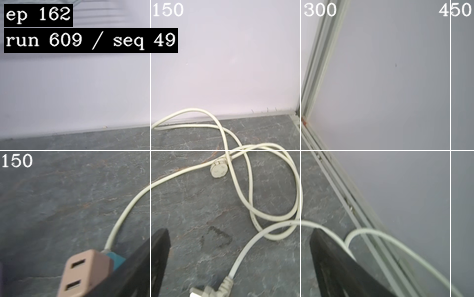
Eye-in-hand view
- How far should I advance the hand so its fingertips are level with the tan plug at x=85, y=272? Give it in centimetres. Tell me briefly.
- Roughly 3.6 cm ahead of the tips.
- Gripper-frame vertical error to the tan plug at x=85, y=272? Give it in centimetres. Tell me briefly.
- Around 9.8 cm down, I think.
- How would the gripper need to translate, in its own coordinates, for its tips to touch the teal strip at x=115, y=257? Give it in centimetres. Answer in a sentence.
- Travel 16.2 cm left, 13.7 cm down and 7.2 cm forward.
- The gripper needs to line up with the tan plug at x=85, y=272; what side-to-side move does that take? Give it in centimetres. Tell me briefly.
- 15.5 cm left, approximately.
